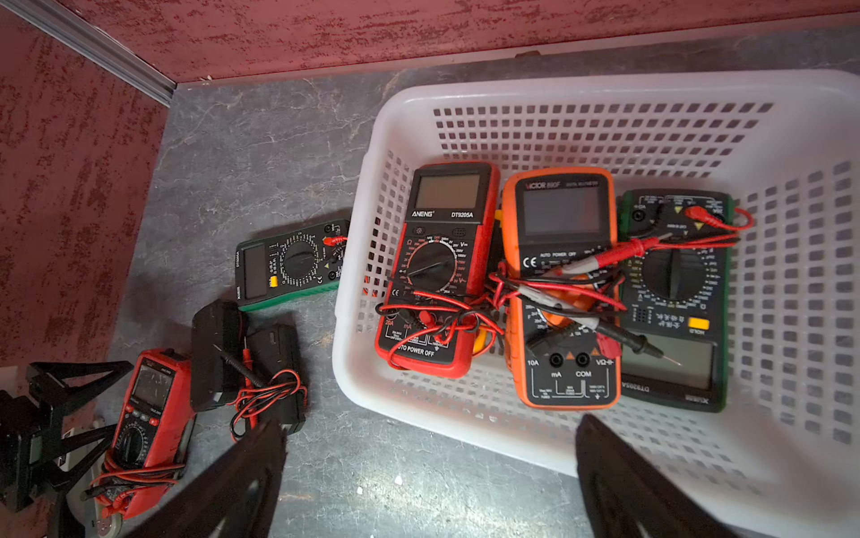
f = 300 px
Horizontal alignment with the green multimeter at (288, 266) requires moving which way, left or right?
left
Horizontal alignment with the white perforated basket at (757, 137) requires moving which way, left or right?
right
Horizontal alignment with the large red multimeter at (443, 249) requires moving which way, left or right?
right
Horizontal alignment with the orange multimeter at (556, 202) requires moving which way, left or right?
right
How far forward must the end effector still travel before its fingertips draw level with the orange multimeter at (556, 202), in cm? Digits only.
16.5
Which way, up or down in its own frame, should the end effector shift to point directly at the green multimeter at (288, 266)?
down
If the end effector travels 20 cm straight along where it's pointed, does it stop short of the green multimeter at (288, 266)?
yes
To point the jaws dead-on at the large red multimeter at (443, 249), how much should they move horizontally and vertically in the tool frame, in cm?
right 1.5, then down 2.3
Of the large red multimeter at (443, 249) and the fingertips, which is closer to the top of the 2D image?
the large red multimeter at (443, 249)
